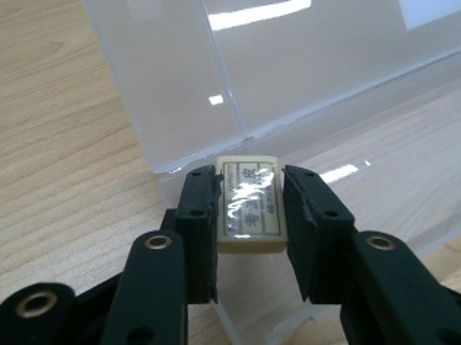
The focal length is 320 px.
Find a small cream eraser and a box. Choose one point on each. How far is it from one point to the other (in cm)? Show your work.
Small cream eraser: at (251, 232), depth ~ 8.9 cm
Box: at (369, 90), depth ~ 15.9 cm
Difference across the image ~ 8.9 cm
Depth difference = 15.9 - 8.9 = 7.0 cm
Total distance = sqrt(difference across the image**2 + depth difference**2) = sqrt(8.9**2 + 7.0**2) = 11.3 cm
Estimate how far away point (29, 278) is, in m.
0.12
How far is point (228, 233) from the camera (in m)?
0.09
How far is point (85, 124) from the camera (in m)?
0.17
